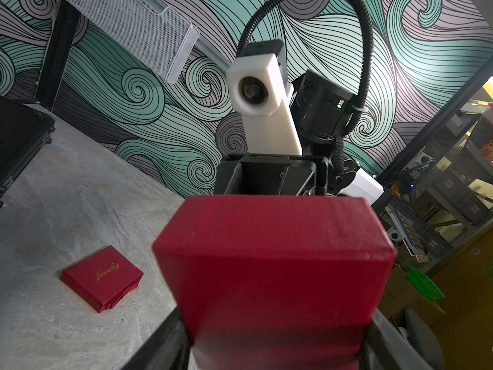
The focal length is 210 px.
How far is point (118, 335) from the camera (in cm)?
33.5
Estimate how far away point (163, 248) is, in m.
0.073
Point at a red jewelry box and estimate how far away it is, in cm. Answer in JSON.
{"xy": [105, 276], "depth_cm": 36.6}
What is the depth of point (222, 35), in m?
0.588
